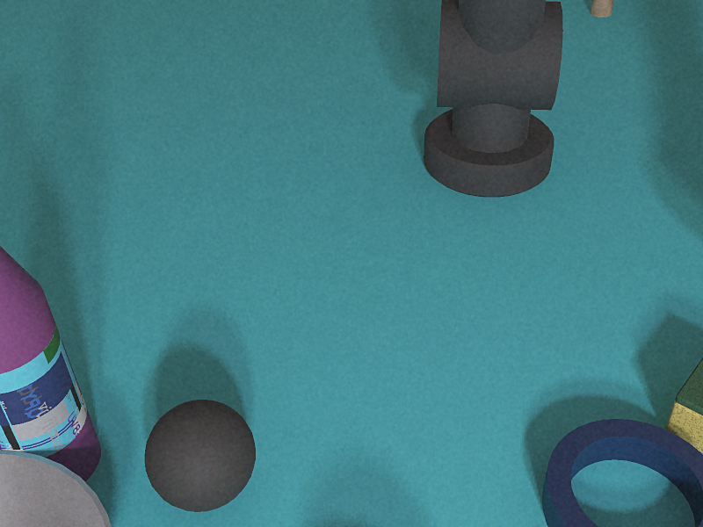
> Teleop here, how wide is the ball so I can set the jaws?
6.4 centimeters
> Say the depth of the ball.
45.3 centimeters
